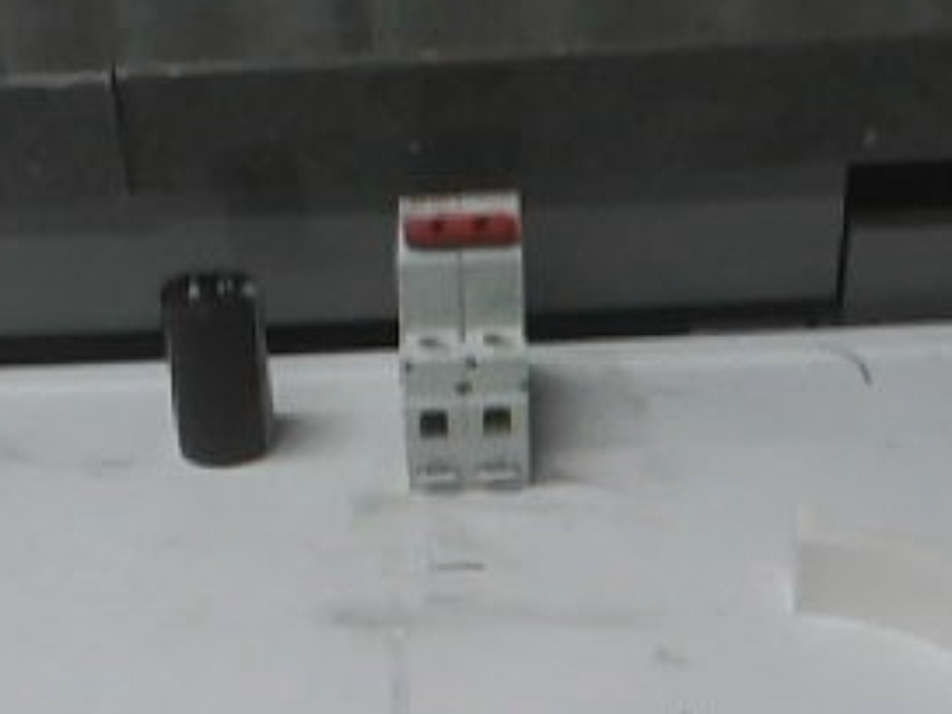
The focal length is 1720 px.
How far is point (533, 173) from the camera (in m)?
0.54
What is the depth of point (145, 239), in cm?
56.1
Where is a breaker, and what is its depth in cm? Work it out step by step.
Pixel: (460, 264)
Edge pixels: (456, 198), (471, 484)
Apparent span = sqrt((471 - 456)**2 + (484 - 198)**2) = 286 px
Actual span ~ 8.0 cm
Depth = focal length * actual span / apparent span = 1720 * 8.0 / 286 = 48.1 cm
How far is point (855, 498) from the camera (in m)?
0.48
